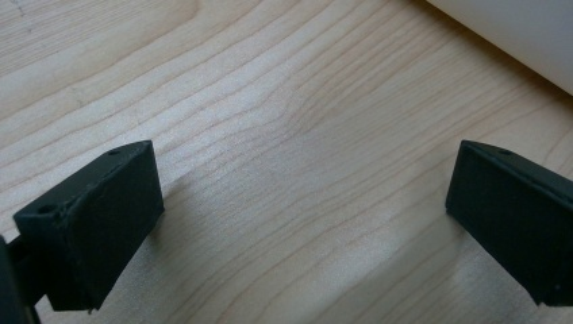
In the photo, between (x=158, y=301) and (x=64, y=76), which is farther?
(x=64, y=76)

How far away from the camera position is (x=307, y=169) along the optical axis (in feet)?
0.36

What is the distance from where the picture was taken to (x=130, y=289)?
9.4cm

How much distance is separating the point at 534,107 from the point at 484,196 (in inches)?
3.13

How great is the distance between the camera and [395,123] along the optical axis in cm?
11.9

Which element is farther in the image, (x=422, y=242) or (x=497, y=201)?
(x=422, y=242)

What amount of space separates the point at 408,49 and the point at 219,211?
110 millimetres

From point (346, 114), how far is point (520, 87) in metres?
0.08

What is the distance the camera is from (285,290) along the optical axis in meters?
0.10

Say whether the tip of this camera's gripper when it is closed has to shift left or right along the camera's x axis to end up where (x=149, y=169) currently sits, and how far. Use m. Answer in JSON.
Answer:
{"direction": "left", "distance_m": 0.043}

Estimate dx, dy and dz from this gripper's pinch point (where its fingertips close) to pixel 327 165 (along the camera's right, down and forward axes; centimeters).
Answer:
(1.1, 0.6, 0.4)

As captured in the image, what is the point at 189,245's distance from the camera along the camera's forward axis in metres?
0.10

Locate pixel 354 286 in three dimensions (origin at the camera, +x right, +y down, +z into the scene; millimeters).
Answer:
(22, 41, 96)

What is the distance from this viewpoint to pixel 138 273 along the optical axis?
96mm

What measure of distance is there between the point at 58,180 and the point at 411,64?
0.15 m

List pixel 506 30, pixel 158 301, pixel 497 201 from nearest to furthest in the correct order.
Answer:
pixel 497 201
pixel 158 301
pixel 506 30

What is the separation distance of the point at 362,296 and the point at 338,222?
0.082 ft

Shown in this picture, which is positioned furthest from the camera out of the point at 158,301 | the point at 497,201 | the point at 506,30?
the point at 506,30

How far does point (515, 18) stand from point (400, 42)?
0.139 ft

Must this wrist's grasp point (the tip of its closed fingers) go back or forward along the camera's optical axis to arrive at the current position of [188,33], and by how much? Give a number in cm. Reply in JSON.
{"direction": "forward", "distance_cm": 2.5}

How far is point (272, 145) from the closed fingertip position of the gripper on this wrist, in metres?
0.01

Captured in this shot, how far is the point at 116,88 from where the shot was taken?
121 millimetres

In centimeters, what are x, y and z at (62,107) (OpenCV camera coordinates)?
(-9.0, -2.2, 11.7)

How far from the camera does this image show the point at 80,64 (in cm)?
12.5

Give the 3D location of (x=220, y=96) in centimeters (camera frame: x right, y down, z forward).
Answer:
(-2.7, -2.7, 12.1)

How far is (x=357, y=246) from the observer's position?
101mm
